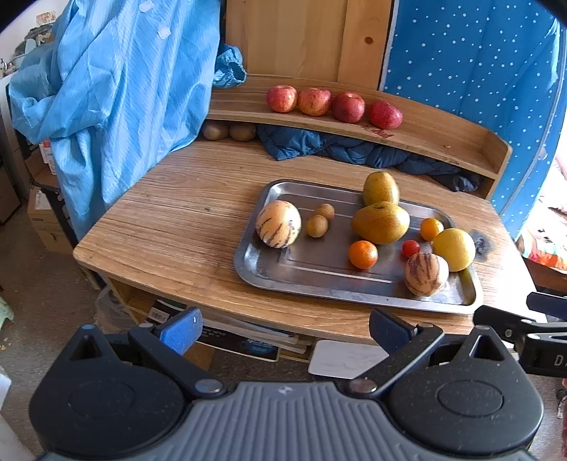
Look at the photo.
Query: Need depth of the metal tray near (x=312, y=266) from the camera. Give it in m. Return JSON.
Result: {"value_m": 0.298}
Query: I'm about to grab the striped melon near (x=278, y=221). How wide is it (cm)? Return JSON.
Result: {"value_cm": 4.9}
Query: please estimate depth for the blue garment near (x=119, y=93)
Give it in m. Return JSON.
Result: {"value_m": 0.300}
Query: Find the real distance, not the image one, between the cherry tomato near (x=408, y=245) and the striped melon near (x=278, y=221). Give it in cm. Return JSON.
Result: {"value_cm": 16.8}
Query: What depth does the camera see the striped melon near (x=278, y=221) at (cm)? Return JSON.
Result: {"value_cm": 28.1}
